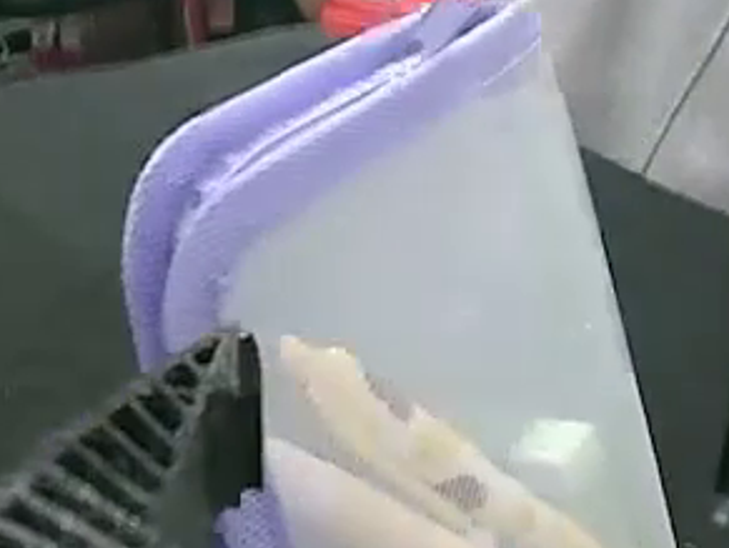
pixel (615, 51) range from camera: 67.8 cm
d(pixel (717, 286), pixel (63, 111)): 38.2 cm
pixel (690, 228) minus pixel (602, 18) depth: -9.5 cm
